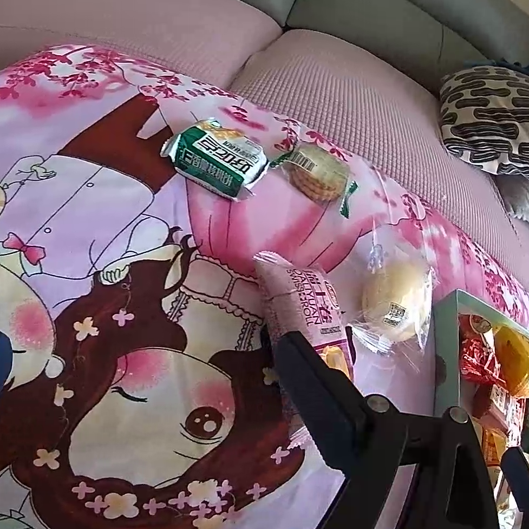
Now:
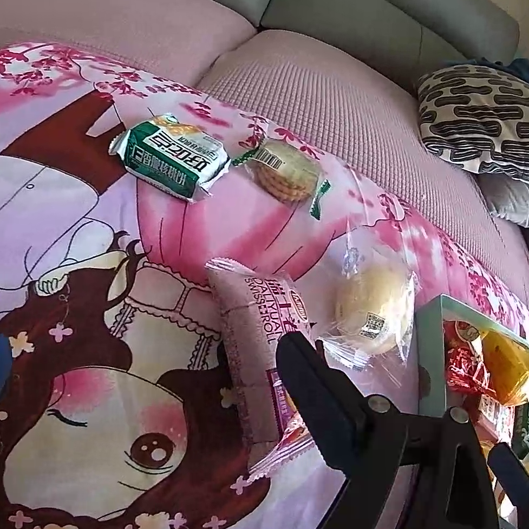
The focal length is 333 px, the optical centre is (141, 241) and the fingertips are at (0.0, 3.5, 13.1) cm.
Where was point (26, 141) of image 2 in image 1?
[81, 142]
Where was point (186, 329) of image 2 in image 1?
[233, 315]
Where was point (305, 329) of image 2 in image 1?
[337, 315]
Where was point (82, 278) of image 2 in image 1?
[141, 268]
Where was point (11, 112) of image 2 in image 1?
[62, 114]
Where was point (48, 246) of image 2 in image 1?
[110, 239]
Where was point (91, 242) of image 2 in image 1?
[149, 236]
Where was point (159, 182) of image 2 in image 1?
[206, 182]
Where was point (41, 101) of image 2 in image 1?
[90, 103]
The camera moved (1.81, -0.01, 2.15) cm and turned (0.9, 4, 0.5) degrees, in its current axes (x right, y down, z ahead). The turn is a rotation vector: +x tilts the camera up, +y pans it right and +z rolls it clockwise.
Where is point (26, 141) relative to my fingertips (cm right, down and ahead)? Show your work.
In image 1: (81, 142)
Lens distortion: too large to triangulate
Depth ~ 21.9 cm
Right of the camera ~ -8.1 cm
Down from the camera ~ -7.1 cm
Offset = (right, down, depth) - fingertips = (-8.1, -7.1, 21.9) - (0.0, 3.5, 13.1) = (-8.1, -10.6, 8.8) cm
Is that point where the fingertips would close? no
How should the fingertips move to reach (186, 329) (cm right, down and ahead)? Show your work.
In image 1: (233, 315)
Lens distortion: too large to triangulate
Depth ~ 17.3 cm
Right of the camera = (x - centre x) * depth / focal length = (186 - 141) * 17.3 / 333 = 2.3 cm
Down from the camera = (y - centre y) * depth / focal length = (329 - 241) * 17.3 / 333 = 4.6 cm
Offset = (right, down, depth) - fingertips = (2.3, 4.6, 17.3) - (0.0, 3.5, 13.1) = (2.3, 1.1, 4.2) cm
Is that point where the fingertips would close? no
